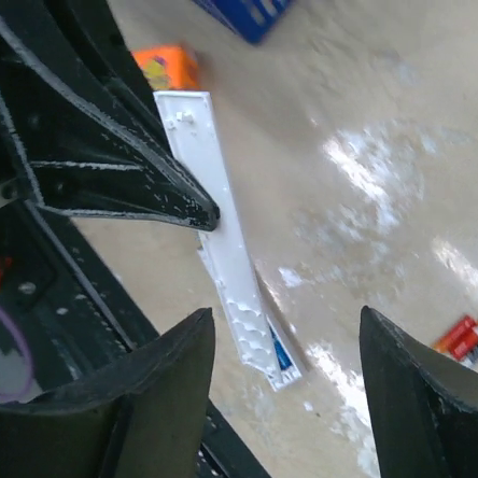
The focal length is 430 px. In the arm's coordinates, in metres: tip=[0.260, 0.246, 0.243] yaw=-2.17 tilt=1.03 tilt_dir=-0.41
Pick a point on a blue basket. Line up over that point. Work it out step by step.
Blue basket: pixel (251, 18)
Where the gripper would land: (368, 316)
Error right in the picture ≈ -0.095 m
Error up in the picture ≈ 0.273 m
Picture right, in the arm's axes = (cos(yaw), sin(yaw)) = (cos(-2.17), sin(-2.17)) = (-0.564, -0.826)
Picture up, in the arm's axes = (-sin(yaw), cos(yaw)) = (0.826, -0.564)
Move = error right * picture right + error up * picture up = -0.095 * (-0.564, -0.826) + 0.273 * (0.826, -0.564) = (0.279, -0.076) m
Goal = tip + move = (0.260, 0.246) + (0.279, -0.076) = (0.539, 0.170) m
Length of the move = sqrt(0.279^2 + (-0.076)^2) = 0.289 m
Already lined up (within 0.02 m)? 0.289 >= 0.02, so no
